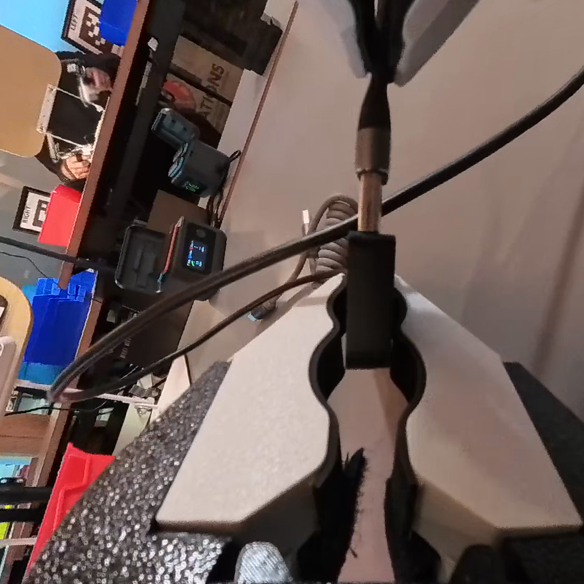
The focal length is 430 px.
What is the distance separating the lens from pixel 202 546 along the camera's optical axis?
61 millimetres

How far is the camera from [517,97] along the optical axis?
0.17 meters

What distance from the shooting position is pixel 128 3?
5.915 ft

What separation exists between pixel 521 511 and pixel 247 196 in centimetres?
44.7

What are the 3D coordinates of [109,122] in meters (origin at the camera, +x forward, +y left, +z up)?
(1.593, 0.573, 0.545)

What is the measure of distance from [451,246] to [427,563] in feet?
0.41

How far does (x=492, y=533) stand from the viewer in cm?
5.6

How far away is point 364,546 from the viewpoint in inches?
6.75

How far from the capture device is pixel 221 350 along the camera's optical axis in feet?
1.37

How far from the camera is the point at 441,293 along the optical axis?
174 mm

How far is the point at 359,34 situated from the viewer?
8.3 cm

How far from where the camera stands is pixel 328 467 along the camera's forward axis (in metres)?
0.07

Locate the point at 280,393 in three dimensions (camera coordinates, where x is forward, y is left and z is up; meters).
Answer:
(0.087, 0.001, -0.021)

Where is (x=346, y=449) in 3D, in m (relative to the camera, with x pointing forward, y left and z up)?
(0.203, -0.028, -0.078)
